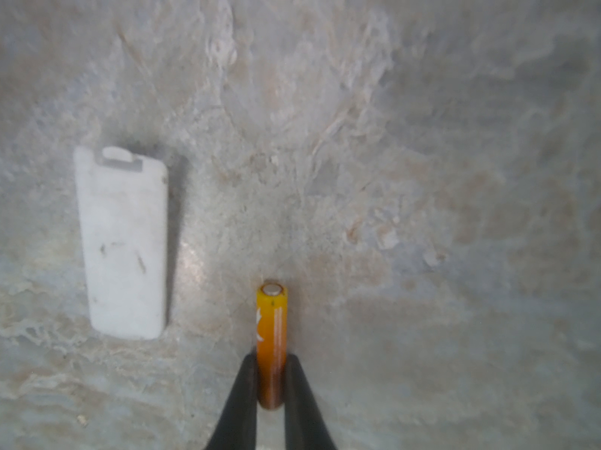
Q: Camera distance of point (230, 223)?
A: roughly 3.1 in
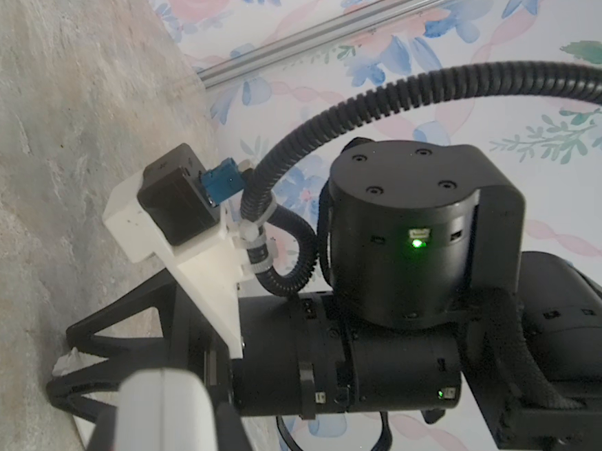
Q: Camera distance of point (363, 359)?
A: roughly 9.5 in
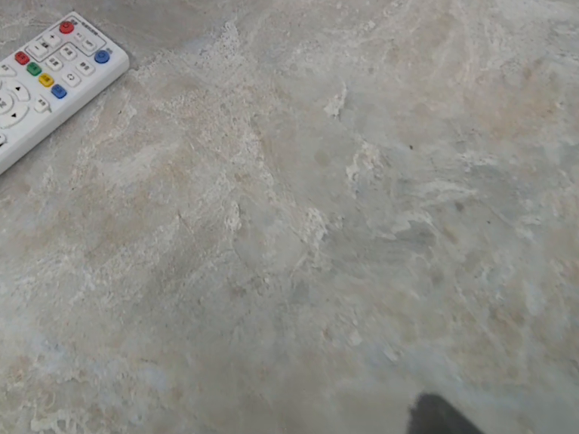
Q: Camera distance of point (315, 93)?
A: roughly 11.9 in
